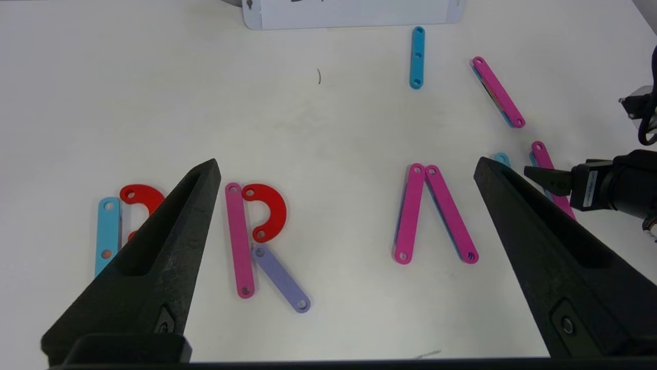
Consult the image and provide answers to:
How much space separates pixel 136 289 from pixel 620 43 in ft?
2.83

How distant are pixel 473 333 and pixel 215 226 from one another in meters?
0.31

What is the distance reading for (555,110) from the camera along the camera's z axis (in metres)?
0.53

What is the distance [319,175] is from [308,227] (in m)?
0.07

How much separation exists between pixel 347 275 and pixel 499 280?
0.615ft

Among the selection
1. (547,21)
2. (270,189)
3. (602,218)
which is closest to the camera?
(270,189)

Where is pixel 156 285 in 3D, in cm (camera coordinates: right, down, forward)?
(-3.8, 2.3, 7.4)

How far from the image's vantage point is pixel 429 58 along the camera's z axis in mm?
532

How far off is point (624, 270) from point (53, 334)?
122mm

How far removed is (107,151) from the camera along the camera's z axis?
385 millimetres

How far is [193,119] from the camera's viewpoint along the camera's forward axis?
41.9 centimetres

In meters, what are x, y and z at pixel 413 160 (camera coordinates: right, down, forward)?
(0.120, -0.029, 0.448)

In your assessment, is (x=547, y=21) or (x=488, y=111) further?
(x=547, y=21)

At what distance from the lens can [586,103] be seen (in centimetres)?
54.4

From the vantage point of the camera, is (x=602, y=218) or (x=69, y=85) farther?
(x=602, y=218)

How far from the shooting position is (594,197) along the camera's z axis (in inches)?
14.47

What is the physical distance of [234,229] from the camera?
366 millimetres

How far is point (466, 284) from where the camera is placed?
1.277 feet

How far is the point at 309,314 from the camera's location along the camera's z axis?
13.81 inches

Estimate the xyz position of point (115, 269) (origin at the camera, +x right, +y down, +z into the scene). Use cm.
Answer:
(-4.9, 2.0, 7.7)

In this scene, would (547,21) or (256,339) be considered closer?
(256,339)

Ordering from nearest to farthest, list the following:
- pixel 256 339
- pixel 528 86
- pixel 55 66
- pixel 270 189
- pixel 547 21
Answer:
1. pixel 256 339
2. pixel 270 189
3. pixel 55 66
4. pixel 528 86
5. pixel 547 21
